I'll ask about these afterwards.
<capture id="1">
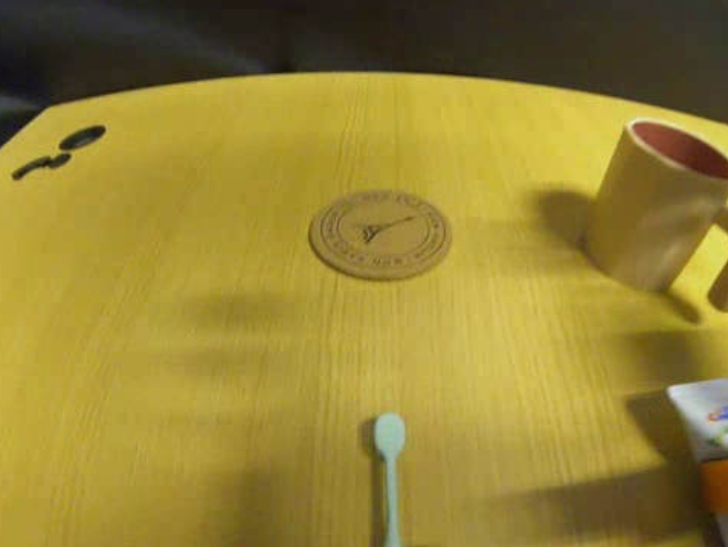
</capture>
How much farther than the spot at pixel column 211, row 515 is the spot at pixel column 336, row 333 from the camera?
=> 8.0cm farther.
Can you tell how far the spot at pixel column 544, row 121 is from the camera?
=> It's 48.7cm away.
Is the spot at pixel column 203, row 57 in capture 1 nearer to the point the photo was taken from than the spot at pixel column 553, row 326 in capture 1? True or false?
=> False
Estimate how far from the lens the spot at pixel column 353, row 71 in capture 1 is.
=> The depth is 56.7cm.
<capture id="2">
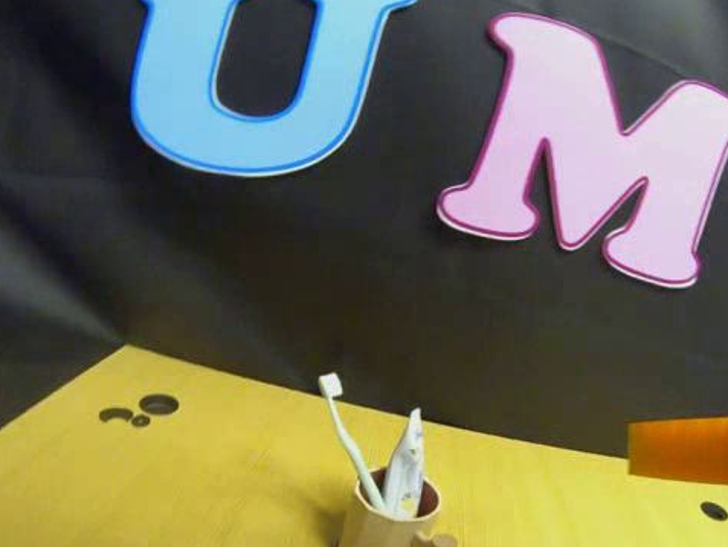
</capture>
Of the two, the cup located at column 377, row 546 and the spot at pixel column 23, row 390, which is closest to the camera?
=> The cup located at column 377, row 546, I think.
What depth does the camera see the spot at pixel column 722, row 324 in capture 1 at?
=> Close to 27.1cm.
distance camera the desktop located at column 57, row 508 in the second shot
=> The camera is 35.4cm from the desktop located at column 57, row 508 in the second shot.
